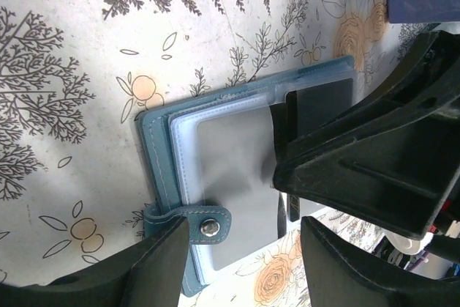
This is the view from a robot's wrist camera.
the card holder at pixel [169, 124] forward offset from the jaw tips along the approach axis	0.020 meters
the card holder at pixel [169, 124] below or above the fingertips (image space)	Above
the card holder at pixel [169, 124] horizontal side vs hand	Left
